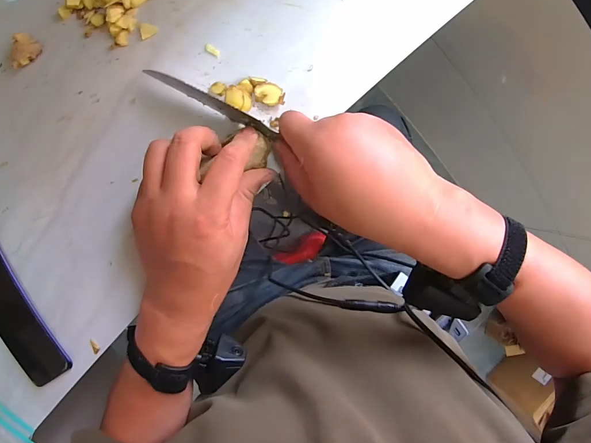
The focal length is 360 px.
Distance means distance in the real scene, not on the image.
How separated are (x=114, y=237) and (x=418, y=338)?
298 millimetres

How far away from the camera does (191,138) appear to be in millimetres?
231

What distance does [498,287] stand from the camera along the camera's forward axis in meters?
0.216

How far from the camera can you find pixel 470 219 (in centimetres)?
22.0

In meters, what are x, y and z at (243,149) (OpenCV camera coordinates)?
(-0.037, -0.052, 0.249)

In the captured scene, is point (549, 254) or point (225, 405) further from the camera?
point (225, 405)

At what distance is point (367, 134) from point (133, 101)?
20.7 centimetres

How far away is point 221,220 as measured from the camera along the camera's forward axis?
0.777ft

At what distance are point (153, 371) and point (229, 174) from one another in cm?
18.5

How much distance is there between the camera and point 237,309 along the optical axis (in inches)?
19.82

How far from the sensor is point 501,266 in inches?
8.31

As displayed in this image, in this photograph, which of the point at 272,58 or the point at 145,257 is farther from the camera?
the point at 272,58

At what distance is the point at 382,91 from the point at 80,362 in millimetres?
1060

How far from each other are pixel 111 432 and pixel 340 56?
17.42 inches

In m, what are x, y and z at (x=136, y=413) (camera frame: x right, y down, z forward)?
(-0.154, 0.187, 0.282)

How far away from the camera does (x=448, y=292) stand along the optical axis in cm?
25.6

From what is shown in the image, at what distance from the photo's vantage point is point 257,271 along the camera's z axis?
0.543 m

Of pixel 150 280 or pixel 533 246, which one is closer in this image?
pixel 533 246

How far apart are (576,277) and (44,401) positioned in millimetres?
545

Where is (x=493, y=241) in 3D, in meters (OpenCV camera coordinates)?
(0.136, 0.014, 0.216)

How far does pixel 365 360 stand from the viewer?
0.274m
